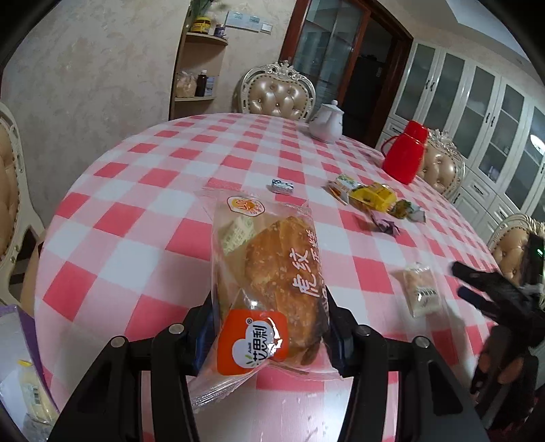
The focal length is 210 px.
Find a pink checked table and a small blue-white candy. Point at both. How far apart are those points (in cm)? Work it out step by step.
Pink checked table: at (170, 170), depth ~ 33.2 cm
Small blue-white candy: at (283, 186), depth ~ 34.6 cm
Difference in the image plane ~ 20.1 cm
Depth difference = 34.6 - 33.2 = 1.4 cm
Distance = sqrt(difference in the image plane**2 + depth difference**2) = sqrt(20.1**2 + 1.4**2) = 20.1 cm
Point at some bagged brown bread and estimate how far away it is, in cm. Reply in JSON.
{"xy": [269, 289], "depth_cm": 9.6}
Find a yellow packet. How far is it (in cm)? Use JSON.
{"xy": [373, 199], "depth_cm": 35.9}
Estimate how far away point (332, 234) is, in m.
0.300
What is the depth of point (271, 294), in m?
0.094
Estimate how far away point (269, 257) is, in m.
0.104
